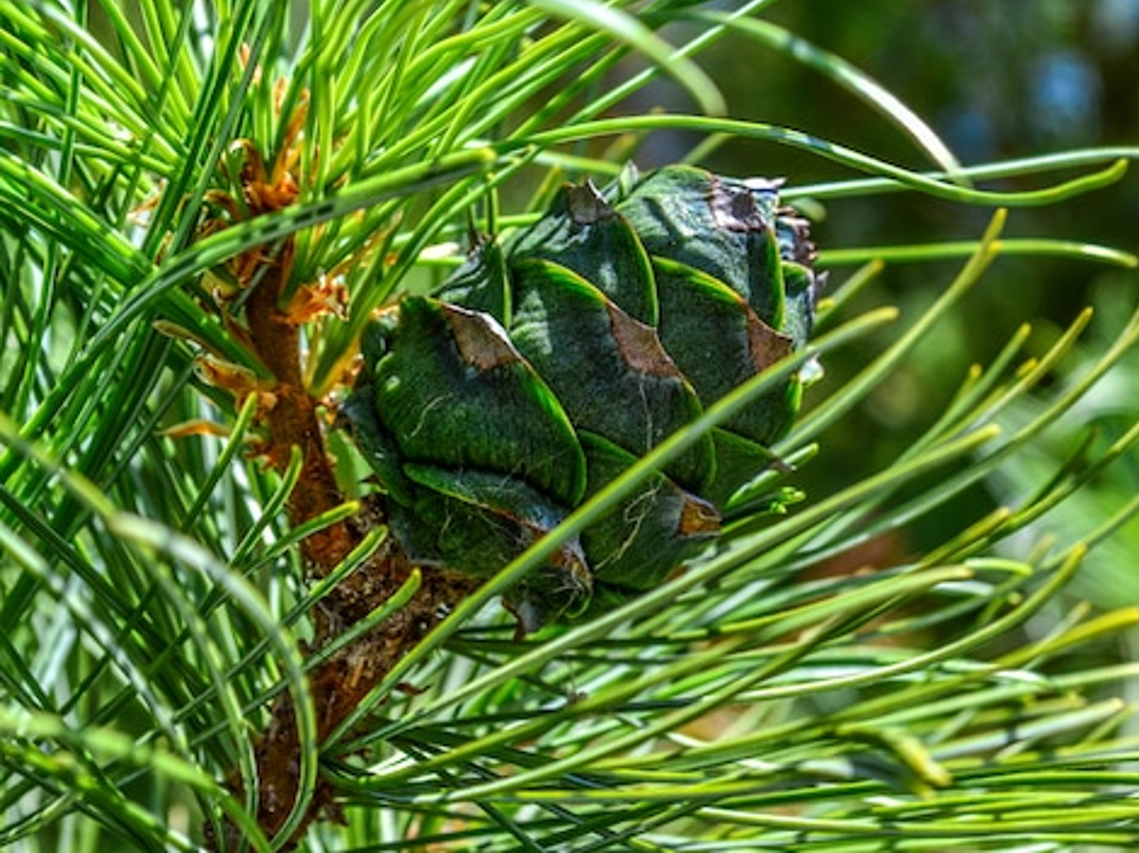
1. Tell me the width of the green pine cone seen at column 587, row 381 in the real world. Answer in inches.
1.9
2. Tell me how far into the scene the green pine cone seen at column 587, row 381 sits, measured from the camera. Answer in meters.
0.313
